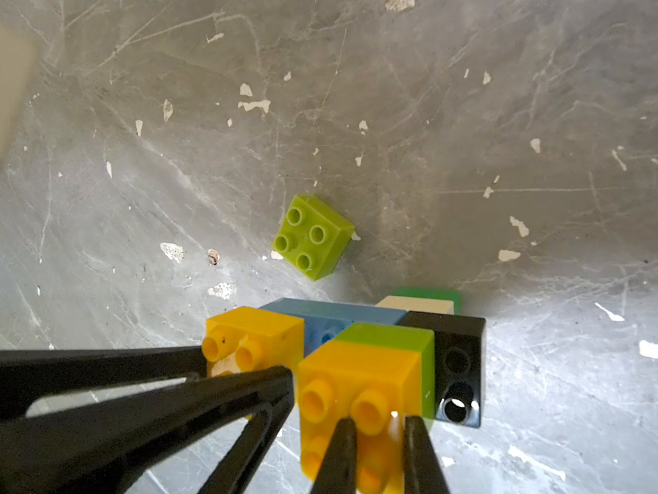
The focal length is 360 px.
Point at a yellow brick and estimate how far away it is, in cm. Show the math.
Location: (251, 338)
Edges: (202, 342), (303, 337)
Apparent size = sqrt((303 - 202)**2 + (342 - 337)**2) = 101 px
True size ~ 3.8 cm
Depth = focal length * true size / apparent size = 360 * 3.8 / 101 = 13.5 cm
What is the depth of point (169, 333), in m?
0.234
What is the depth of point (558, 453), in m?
0.162
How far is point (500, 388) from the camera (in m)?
0.167
